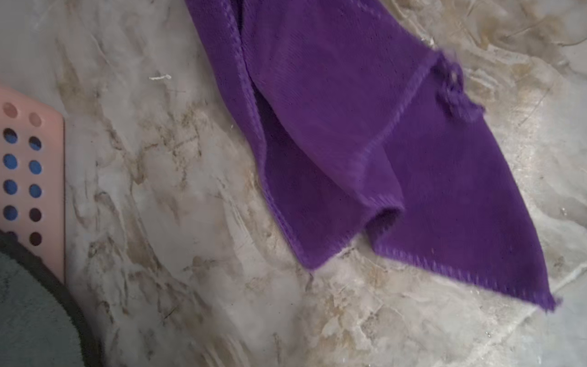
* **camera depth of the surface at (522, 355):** 0.150 m
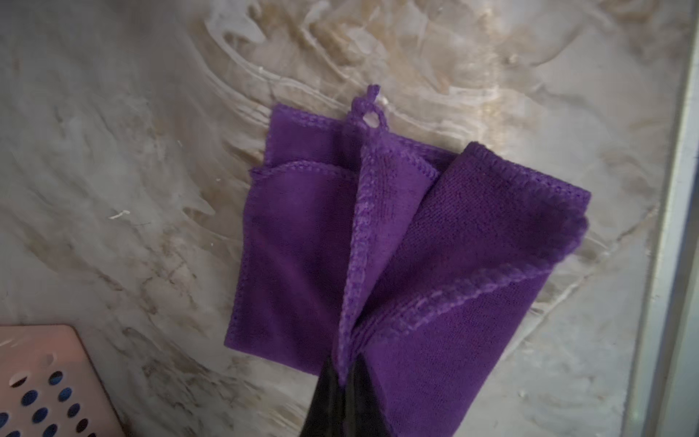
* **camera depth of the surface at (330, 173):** 0.132 m
